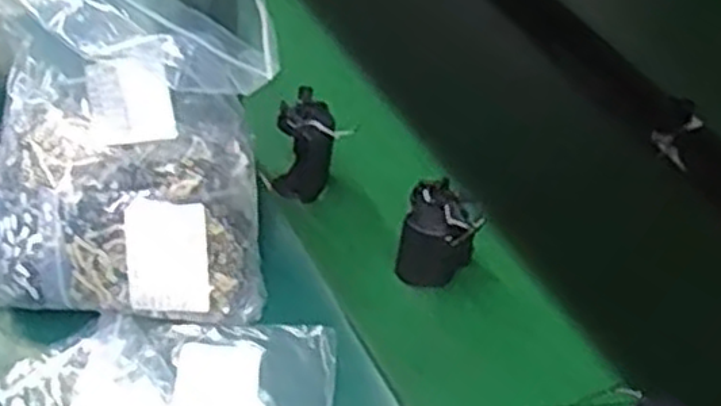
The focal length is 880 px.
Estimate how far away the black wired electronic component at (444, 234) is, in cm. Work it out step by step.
Edge pixels: (440, 178), (440, 289)
Physical size: about 7.4 cm
Size in pixels = 289 - 178 = 111 px
Depth = focal length * physical size / size in pixels = 880 * 7.4 / 111 = 58.7 cm
